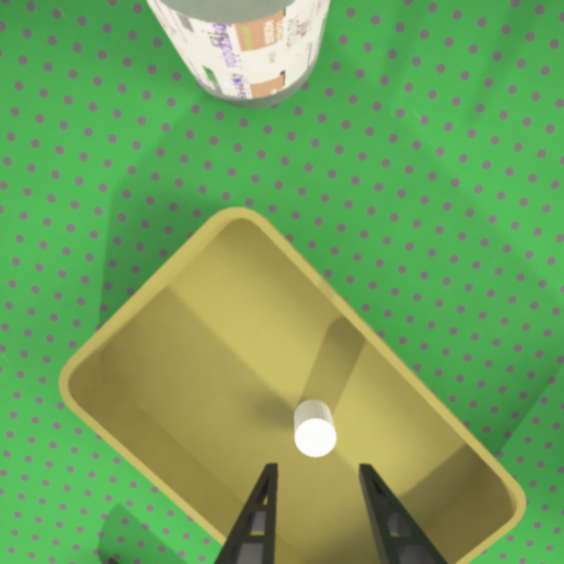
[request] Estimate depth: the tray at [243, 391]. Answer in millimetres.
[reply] 186 millimetres.
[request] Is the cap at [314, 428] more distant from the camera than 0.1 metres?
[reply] Yes.
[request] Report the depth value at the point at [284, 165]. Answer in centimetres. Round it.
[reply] 17 centimetres.
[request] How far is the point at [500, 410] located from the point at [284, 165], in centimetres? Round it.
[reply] 16 centimetres.
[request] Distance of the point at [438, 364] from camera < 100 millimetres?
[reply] No.
